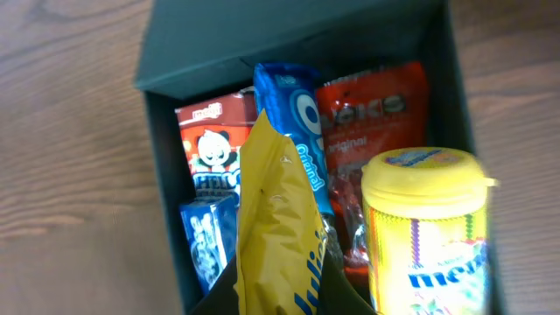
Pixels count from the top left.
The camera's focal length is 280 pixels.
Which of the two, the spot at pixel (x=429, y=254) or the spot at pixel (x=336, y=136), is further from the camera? spot at pixel (x=336, y=136)
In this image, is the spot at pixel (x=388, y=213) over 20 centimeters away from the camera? No.
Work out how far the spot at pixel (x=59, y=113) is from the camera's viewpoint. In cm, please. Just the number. 32.7
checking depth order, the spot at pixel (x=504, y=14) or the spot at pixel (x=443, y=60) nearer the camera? spot at pixel (x=443, y=60)
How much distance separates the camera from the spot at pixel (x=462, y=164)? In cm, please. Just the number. 12.3
